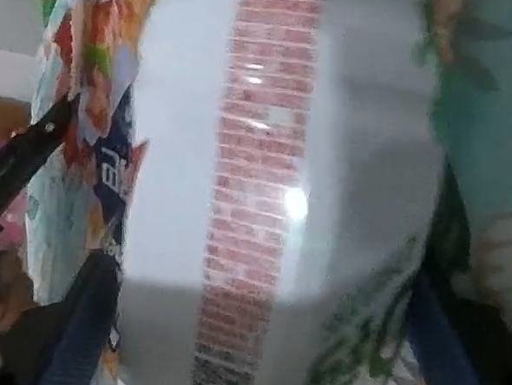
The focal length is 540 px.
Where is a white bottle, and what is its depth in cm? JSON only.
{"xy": [317, 114], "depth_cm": 7.8}
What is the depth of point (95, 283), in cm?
10.7
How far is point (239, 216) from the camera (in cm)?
9.0
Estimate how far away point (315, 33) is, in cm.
7.5
